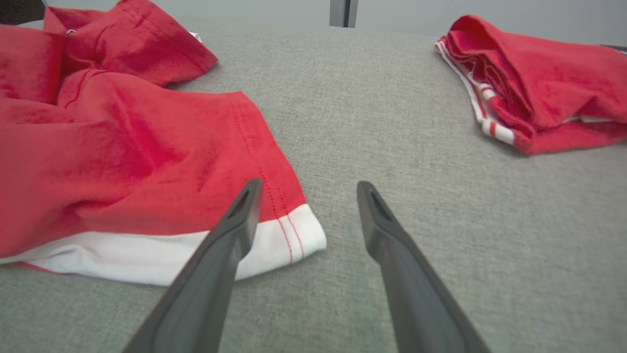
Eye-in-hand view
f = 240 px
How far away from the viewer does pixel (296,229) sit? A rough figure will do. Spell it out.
Eleven centimetres
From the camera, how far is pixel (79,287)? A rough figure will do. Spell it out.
Eleven centimetres
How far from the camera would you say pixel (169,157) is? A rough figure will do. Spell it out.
Twelve centimetres
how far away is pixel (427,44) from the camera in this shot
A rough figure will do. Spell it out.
Twenty-eight centimetres
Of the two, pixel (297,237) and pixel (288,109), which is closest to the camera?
Pixel (297,237)
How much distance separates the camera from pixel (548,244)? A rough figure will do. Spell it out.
Twelve centimetres
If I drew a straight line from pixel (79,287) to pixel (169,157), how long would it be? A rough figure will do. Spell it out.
Eight centimetres
